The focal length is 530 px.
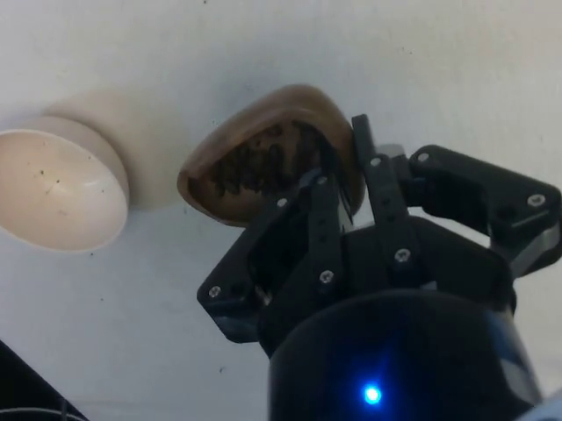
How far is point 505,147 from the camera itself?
425 mm

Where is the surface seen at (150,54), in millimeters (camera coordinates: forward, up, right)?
(388, 119, -95)

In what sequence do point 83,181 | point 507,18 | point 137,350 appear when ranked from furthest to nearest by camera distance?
point 137,350, point 83,181, point 507,18

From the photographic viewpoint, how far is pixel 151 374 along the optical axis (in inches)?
26.01

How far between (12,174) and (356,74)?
29.0cm

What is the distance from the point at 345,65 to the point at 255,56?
0.214 ft

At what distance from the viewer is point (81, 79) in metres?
0.403

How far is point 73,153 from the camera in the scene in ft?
1.457

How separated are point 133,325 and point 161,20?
0.353m

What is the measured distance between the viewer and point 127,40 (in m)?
0.382

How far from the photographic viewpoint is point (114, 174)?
395mm

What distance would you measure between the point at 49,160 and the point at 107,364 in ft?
0.991

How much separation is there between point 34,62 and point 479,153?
346mm

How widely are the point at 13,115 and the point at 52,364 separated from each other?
0.352m

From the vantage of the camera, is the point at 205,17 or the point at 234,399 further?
the point at 234,399

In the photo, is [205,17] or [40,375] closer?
[205,17]

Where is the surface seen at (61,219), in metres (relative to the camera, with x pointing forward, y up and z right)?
(0.464, 0.000, -0.191)

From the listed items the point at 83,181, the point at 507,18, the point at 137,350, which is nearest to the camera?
the point at 507,18

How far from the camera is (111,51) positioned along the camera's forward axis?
1.272ft

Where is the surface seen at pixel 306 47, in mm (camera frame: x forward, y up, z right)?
(378, 122, 17)

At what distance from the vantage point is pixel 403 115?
1.345 ft

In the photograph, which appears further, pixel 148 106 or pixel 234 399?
pixel 234 399

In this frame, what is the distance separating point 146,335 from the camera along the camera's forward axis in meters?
0.610
